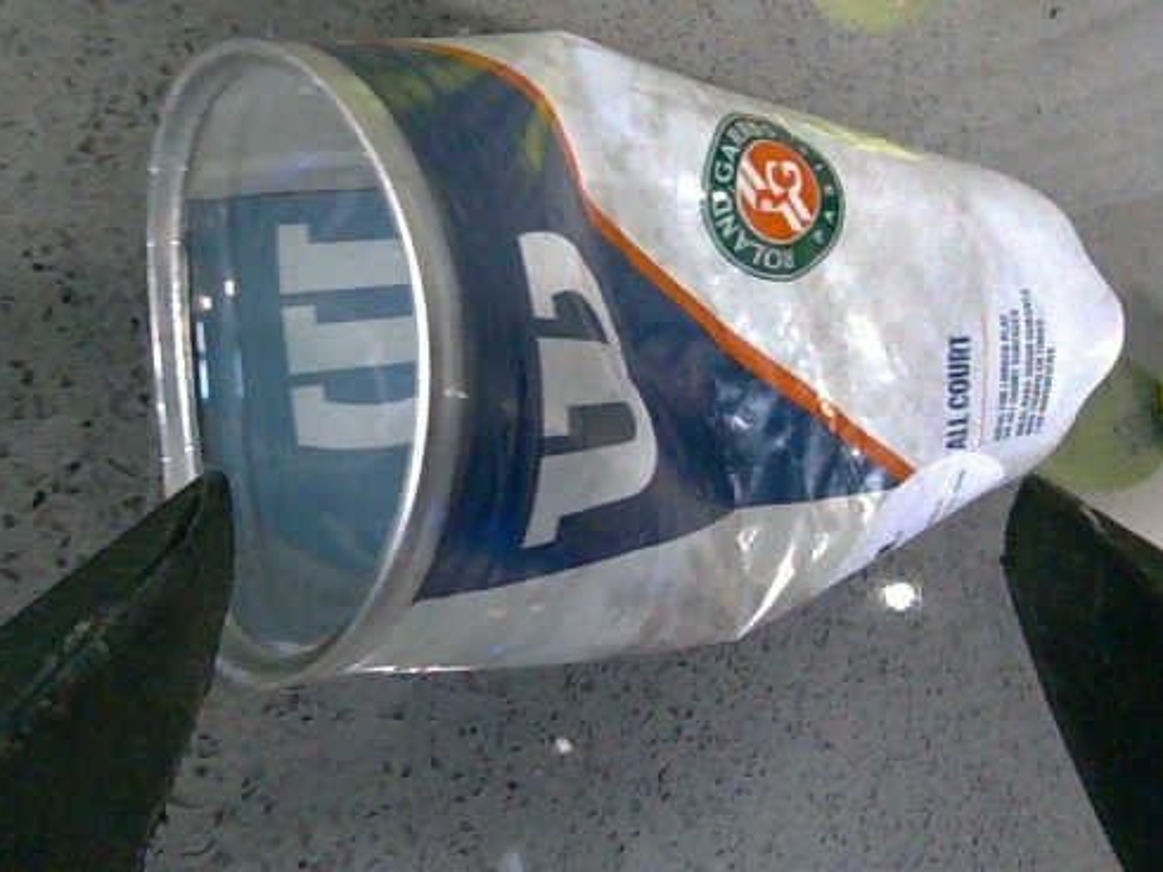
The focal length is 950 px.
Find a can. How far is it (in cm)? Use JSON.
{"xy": [538, 351], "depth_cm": 11.4}
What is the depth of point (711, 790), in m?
0.209
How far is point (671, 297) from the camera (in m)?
0.138
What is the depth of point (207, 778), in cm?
13.9
